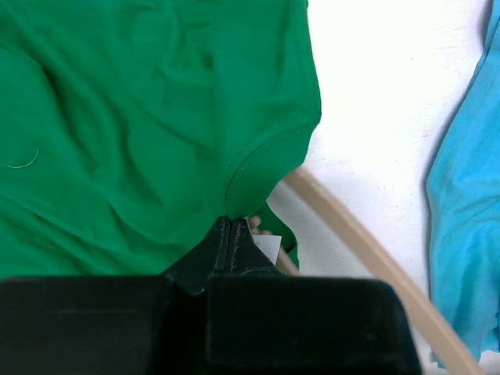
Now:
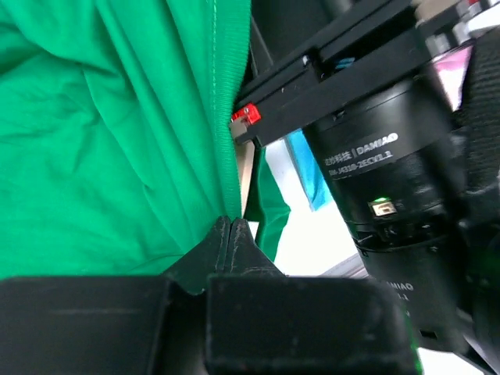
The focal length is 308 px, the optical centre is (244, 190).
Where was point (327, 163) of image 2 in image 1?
moved
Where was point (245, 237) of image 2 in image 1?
on the gripper
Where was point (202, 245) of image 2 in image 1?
on the gripper
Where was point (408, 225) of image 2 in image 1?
out of view
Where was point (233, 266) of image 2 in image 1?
on the gripper
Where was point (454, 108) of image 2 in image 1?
out of view
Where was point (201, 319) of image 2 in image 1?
on the gripper
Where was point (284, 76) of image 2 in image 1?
moved
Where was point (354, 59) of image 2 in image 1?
out of view
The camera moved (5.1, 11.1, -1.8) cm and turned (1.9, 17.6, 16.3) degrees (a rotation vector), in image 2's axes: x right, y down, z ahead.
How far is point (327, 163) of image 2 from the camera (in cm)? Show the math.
Match in image 1: it moved, so can't triangulate
Depth by eye: about 12.7 cm
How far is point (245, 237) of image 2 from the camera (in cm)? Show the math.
Match in image 1: it moves with the camera, so can't triangulate
Depth by eye: about 11.5 cm
